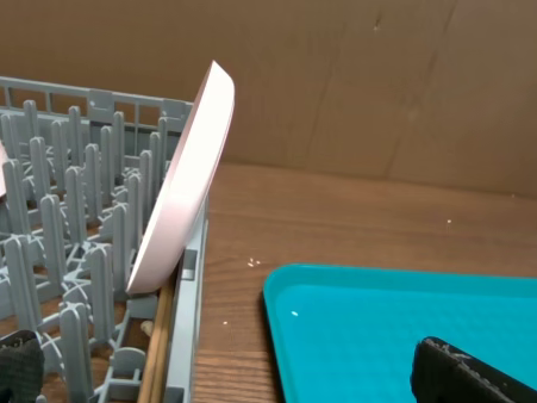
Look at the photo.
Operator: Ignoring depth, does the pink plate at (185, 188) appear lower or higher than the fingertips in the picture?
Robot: higher
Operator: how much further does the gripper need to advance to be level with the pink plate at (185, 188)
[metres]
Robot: ~0.140 metres
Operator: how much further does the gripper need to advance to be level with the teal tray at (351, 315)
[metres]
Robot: ~0.205 metres
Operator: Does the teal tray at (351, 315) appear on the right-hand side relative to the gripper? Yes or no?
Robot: yes
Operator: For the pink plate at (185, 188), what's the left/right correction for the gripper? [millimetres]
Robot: left 26 millimetres
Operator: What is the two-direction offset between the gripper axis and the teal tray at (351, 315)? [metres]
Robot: right 0.111 metres and down 0.164 metres
